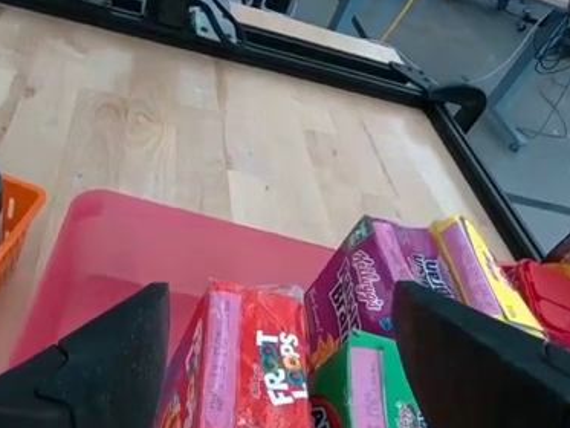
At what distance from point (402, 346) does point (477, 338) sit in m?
0.03

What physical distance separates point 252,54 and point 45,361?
58.3 centimetres

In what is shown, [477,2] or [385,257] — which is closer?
[385,257]

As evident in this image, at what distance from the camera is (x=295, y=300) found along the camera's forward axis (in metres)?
0.20

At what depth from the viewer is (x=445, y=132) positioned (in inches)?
26.13

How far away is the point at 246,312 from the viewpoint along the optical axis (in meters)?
0.19

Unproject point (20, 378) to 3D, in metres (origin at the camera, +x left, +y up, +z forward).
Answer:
(0.034, -0.021, 0.060)

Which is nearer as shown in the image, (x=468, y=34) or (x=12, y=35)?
(x=12, y=35)

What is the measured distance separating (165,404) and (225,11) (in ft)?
1.70

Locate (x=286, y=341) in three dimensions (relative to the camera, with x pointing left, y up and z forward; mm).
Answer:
(0, -48, 187)

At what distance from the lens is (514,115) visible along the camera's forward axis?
328.4 cm

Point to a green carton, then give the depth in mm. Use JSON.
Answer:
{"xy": [375, 407], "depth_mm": 186}

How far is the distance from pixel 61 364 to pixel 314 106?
0.56 meters

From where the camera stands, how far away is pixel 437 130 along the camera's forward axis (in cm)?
67.3

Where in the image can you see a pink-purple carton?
(384, 298)

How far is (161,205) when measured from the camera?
11.43 inches

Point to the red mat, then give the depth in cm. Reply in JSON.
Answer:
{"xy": [123, 269], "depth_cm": 32.2}

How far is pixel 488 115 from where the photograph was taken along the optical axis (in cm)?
311.2

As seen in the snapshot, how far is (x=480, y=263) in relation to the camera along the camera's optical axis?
259 millimetres

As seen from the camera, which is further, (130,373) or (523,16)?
(523,16)
